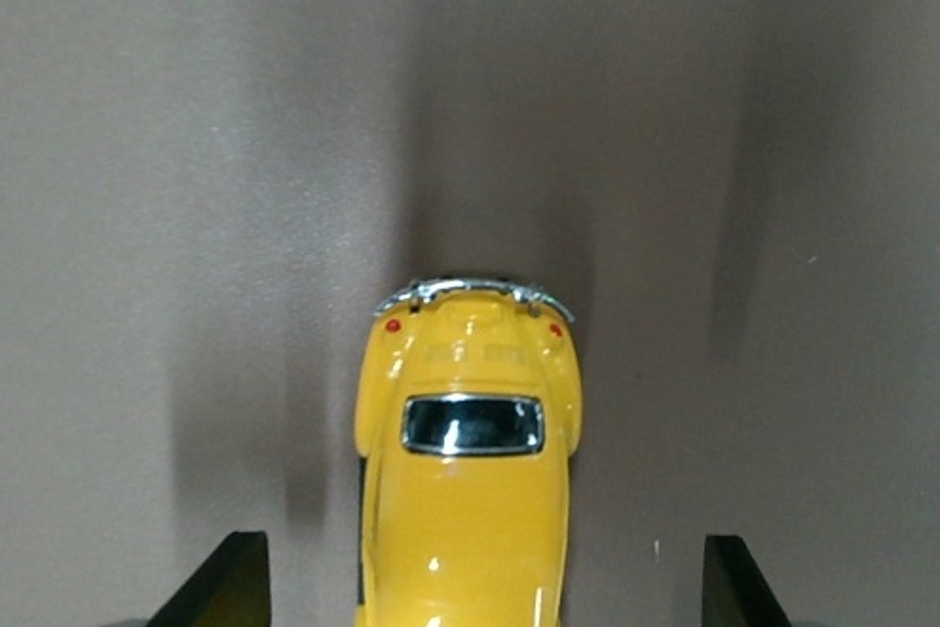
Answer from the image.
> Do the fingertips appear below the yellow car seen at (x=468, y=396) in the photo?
Yes
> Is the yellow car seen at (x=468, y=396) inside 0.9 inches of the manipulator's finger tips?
No
